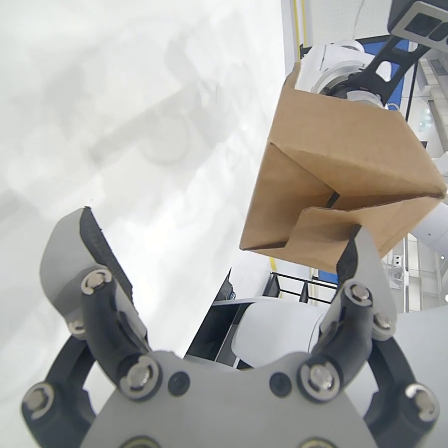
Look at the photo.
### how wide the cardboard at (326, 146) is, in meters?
0.080

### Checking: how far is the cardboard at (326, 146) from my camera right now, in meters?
0.106

